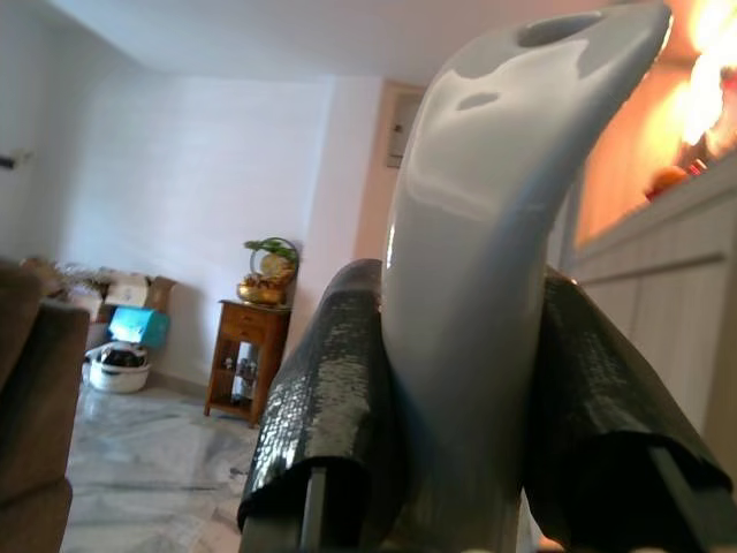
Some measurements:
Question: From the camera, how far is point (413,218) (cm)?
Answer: 5.9

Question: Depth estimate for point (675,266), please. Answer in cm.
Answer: 92.4

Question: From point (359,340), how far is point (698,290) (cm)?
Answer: 100.3

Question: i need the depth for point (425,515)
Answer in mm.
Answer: 67

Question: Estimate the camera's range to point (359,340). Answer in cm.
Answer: 6.2

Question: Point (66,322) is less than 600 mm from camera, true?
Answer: nope

